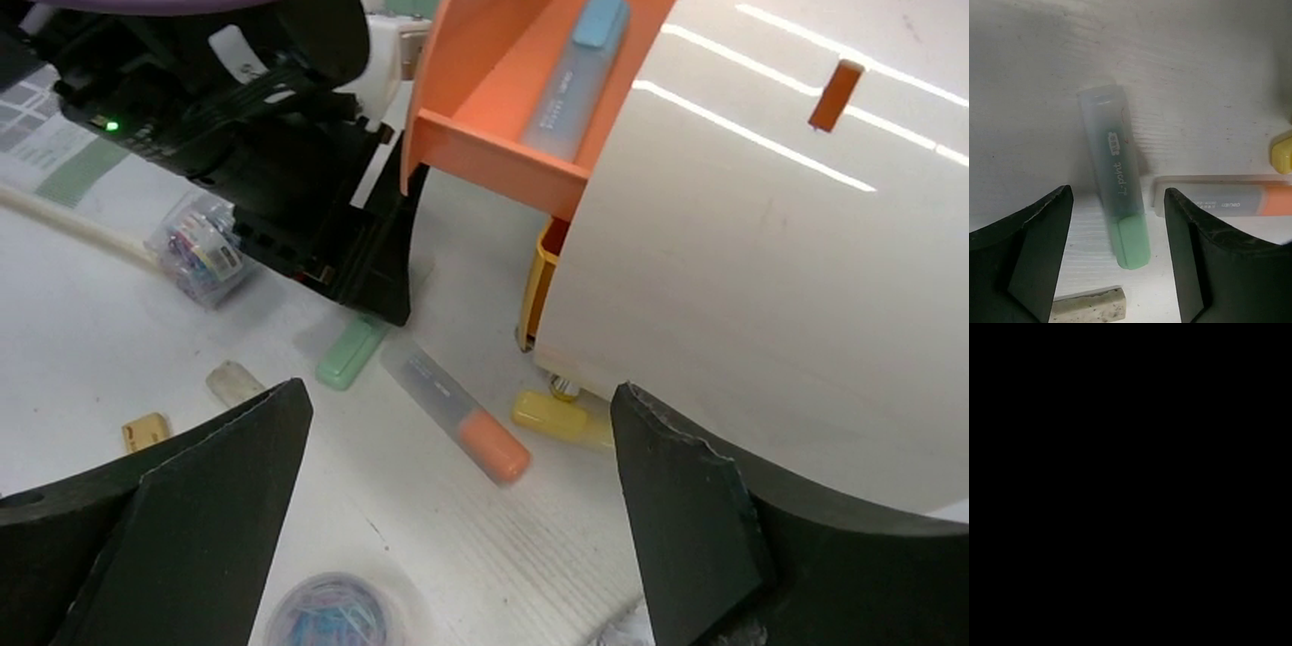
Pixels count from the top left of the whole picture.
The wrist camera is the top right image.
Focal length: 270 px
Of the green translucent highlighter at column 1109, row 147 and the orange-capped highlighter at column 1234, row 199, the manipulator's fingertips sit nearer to the green translucent highlighter.
